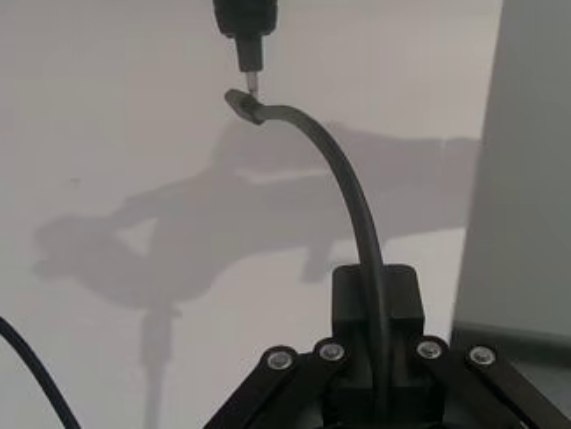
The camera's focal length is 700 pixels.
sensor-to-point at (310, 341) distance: 31.9cm
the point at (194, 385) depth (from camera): 31.2cm
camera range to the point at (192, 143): 44.5cm
